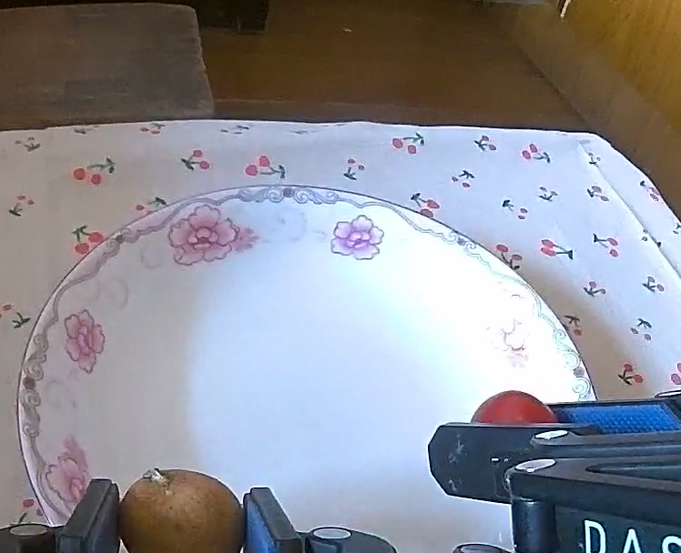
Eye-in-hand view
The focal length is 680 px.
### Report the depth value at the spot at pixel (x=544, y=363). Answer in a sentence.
The depth is 23.9 cm.

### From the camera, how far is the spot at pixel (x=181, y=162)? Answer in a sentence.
I'd say 31.6 cm.

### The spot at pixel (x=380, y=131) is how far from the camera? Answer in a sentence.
It's 36.2 cm away.

